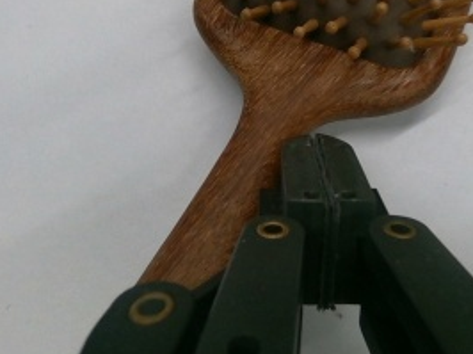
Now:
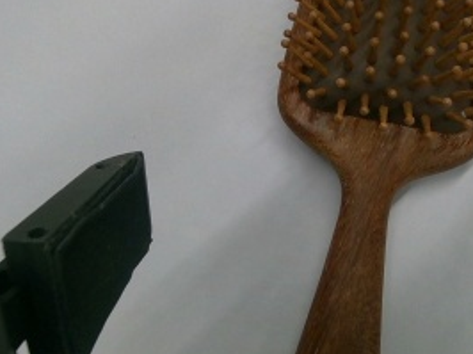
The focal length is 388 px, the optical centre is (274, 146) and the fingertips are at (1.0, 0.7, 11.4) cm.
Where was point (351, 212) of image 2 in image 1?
[242, 138]
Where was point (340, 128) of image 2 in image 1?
[256, 40]
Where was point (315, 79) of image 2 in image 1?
out of view
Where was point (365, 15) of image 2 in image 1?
out of view
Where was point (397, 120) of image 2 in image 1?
[327, 40]
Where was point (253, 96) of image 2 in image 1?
[178, 5]
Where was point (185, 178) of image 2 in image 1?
[74, 80]
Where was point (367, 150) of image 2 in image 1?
[281, 69]
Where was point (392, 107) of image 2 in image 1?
[323, 22]
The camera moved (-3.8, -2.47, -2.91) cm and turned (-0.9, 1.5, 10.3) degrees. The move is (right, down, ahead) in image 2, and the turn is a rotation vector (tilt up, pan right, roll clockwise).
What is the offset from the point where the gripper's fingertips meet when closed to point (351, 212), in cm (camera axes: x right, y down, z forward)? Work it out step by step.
Same point in image 1: (242, 138)
Lens distortion: small
Without the rotation = (242, 138) rotated by (0.9, -1.5, -10.3) degrees = (230, 139)
Disparity in x = 230 − 351 = -121 px
Pixels from centre = 230 − 274 = -44 px
Depth = (focal length × move right − pixels from centre × move ahead) / disparity = (388 × (-3.8) − (-44) × (-2.91)) / (-121) = (-1474.4 − 128.04) / (-121) = -1602.44 / (-121) = 13.2 cm
Right of the camera = (x − centre x) × depth / focal length = (351 − 274) × 13.2 / 388 = 2.6 cm
Down from the camera = (y − centre y) × depth / focal length = (212 − 146) × 13.2 / 388 = 2.2 cm
Offset = (right, down, depth) − fingertips = (2.6, 2.2, 13.2) − (1.0, 0.7, 11.4) = (1.6, 1.5, 1.8) cm
Between the fingers? no
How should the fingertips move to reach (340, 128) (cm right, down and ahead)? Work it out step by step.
Same point in image 1: (256, 40)
Lens distortion: small
Without the rotation = (256, 40) rotated by (0.9, -1.5, -10.3) degrees = (226, 39)
Disparity in x = 226 − 340 = -114 px
Pixels from centre = 226 − 274 = -48 px
Depth = (focal length × move right − pixels from centre × move ahead) / disparity = (388 × (-3.8) − (-48) × (-2.91)) / (-114) = (-1474.4 − 139.68) / (-114) = -1614.08 / (-114) = 14.2 cm
Right of the camera = (x − centre x) × depth / focal length = (340 − 274) × 14.2 / 388 = 2.4 cm
Down from the camera = (y − centre y) × depth / focal length = (128 − 146) × 14.2 / 388 = -0.7 cm
Offset = (right, down, depth) − fingertips = (2.4, -0.7, 14.2) − (1.0, 0.7, 11.4) = (1.4, -1.4, 2.8) cm
Between the fingers? no
